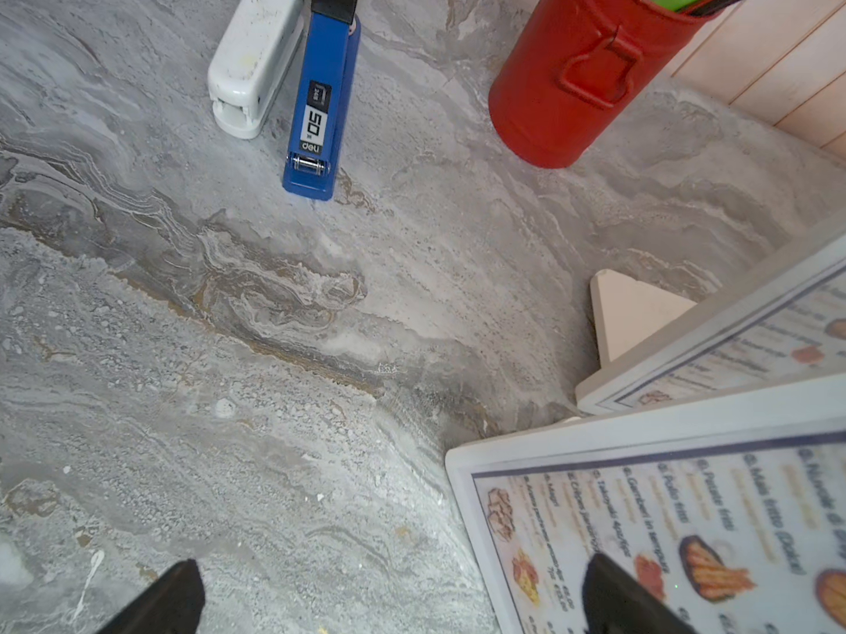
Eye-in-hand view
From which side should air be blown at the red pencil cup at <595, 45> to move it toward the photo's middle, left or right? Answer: Right
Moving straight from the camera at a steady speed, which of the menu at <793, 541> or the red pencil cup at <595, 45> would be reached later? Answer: The red pencil cup
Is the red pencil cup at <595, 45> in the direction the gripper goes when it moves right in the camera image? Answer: Yes
